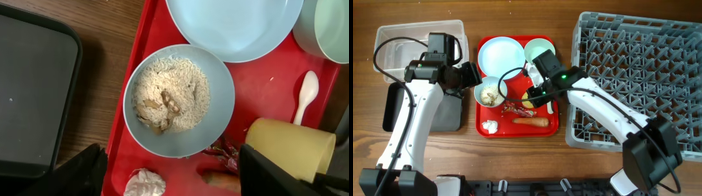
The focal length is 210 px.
Measure how far the white spoon seen at <305, 96> is from the gripper's fingertips. Don't use digits.
Twelve inches
The black tray seen at <10, 87>, left or right of the fingertips, and how much? Don't use digits.
Left six inches
How far past the fingertips, in the pointing direction, is the black tray seen at <10, 87>? Don't use digits.
Four inches
